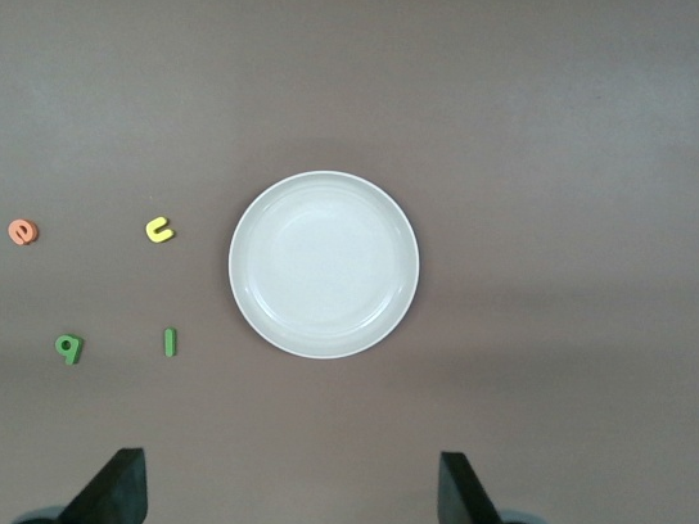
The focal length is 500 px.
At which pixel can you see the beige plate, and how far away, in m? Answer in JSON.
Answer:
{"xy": [325, 266], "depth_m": 0.537}

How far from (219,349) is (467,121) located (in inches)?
14.36

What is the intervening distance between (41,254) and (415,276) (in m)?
0.404

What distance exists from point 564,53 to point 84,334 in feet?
1.953

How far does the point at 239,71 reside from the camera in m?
0.508

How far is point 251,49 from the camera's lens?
0.505 m

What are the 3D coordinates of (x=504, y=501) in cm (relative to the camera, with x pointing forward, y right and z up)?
(59.8, 18.8, -29.2)

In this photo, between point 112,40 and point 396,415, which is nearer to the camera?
point 112,40

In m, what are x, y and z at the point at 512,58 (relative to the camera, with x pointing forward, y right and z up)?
(0.520, 0.166, 0.208)

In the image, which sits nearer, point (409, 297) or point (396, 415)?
point (409, 297)

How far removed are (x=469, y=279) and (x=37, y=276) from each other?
0.474m

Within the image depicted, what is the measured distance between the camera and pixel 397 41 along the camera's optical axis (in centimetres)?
51.2

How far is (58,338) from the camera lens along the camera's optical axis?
1.754ft

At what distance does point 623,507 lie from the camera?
1.991 feet

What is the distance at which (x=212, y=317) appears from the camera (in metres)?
0.545

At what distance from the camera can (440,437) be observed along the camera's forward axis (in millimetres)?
581

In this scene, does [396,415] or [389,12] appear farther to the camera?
[396,415]

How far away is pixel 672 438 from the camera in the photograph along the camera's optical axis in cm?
59.6
